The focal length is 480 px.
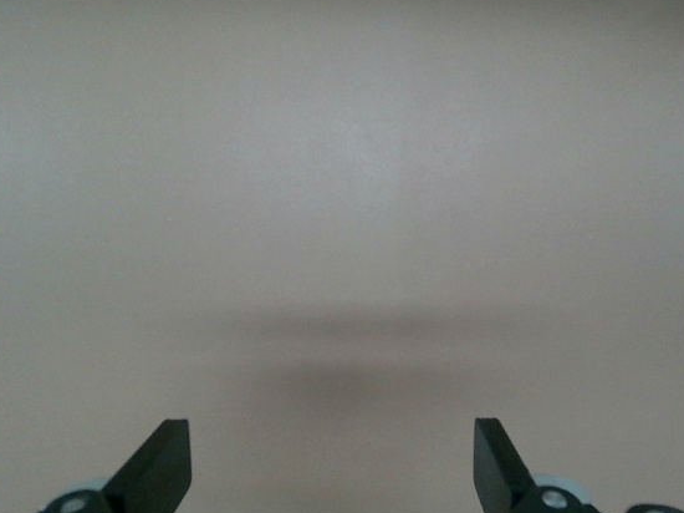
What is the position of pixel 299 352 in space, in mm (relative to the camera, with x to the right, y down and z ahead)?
(-50, 114, 577)

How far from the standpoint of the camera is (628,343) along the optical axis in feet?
1.797

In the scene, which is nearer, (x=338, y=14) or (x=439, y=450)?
(x=338, y=14)

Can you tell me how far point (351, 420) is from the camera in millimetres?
582

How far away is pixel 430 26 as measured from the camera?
52.4 centimetres

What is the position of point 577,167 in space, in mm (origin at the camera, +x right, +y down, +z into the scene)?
(267, -101, 530)

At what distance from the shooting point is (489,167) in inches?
21.15

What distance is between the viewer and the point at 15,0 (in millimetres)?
551

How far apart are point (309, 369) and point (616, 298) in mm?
369

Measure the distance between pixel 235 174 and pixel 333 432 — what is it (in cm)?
32.7

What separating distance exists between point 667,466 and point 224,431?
531 mm

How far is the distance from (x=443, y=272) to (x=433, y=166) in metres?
0.122

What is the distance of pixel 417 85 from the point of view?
0.533 meters

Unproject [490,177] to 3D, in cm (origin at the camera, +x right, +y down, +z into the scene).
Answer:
(16.9, -9.0, 53.9)

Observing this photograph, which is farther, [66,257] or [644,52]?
[66,257]

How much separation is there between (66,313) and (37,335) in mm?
46

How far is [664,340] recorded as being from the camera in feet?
1.787

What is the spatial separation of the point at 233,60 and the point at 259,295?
0.886ft

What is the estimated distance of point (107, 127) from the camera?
561 millimetres

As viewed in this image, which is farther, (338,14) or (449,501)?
(449,501)

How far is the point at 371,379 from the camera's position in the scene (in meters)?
0.576
